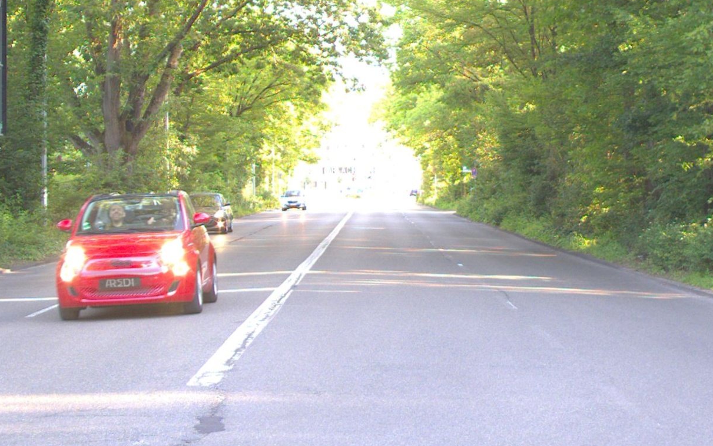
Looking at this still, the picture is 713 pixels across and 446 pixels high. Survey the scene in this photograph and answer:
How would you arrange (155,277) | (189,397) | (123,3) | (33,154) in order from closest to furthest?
1. (189,397)
2. (155,277)
3. (33,154)
4. (123,3)

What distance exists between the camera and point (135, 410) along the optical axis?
13.7 meters

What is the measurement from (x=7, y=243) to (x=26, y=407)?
27.5 meters

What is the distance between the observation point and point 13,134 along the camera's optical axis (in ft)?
145

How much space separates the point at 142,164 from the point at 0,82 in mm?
26453

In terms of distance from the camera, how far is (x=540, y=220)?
67719 mm

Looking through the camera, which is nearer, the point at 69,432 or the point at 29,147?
the point at 69,432

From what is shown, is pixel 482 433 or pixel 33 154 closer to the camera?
pixel 482 433

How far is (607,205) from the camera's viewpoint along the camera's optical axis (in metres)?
52.5

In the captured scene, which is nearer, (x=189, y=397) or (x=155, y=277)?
(x=189, y=397)

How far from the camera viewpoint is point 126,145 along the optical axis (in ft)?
231

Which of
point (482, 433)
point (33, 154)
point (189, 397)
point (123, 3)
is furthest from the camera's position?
point (123, 3)

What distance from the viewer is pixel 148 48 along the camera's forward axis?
69.0 m

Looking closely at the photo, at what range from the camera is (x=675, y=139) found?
40027mm

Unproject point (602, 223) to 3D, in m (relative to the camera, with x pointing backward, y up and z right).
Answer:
(-51.21, 0.00, 6.24)

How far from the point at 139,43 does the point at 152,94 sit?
2219 mm

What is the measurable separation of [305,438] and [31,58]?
3986 centimetres

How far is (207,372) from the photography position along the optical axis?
644 inches

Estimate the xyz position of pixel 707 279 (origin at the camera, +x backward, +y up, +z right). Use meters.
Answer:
(-32.30, -0.90, 5.63)

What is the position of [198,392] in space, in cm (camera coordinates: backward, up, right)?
(-1483, -123, -116)

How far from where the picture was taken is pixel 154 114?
7153cm

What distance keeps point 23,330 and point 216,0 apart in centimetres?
4686

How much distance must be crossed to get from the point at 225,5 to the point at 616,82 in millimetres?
25824
